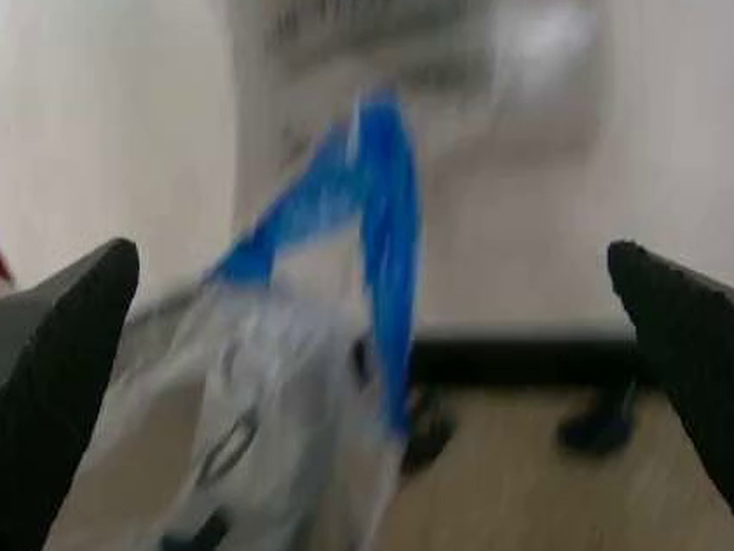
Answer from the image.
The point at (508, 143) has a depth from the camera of 17 inches.
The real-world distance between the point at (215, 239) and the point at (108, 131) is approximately 6 inches.
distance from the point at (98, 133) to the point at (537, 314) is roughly 21 inches
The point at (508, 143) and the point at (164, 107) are 15 inches apart.
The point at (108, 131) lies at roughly 26 inches from the camera.
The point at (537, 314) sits 20 inches from the camera.
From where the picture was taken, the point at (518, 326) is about 20 inches away.
